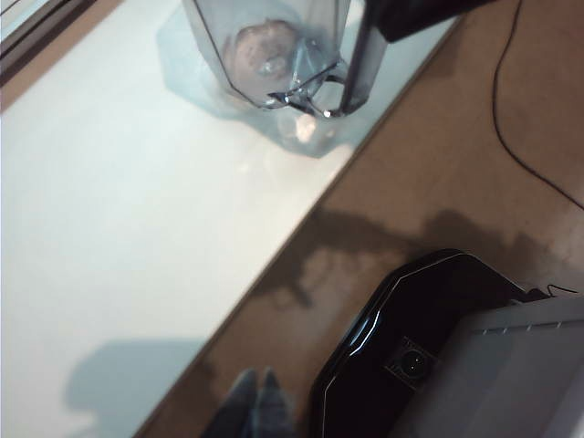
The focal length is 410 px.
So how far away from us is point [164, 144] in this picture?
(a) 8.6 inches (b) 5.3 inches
a
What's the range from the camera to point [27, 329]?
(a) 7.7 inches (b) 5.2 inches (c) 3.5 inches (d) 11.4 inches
a
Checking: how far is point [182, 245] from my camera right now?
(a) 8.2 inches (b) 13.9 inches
a
